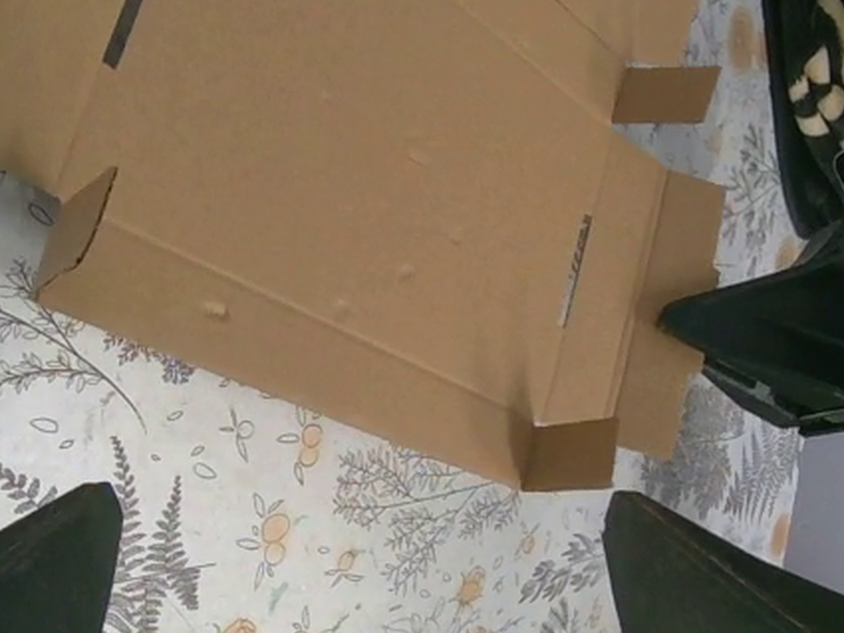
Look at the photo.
Q1. how far is the cardboard @ <300, 88> away from the gripper tips
A1. Approximately 6.3 in

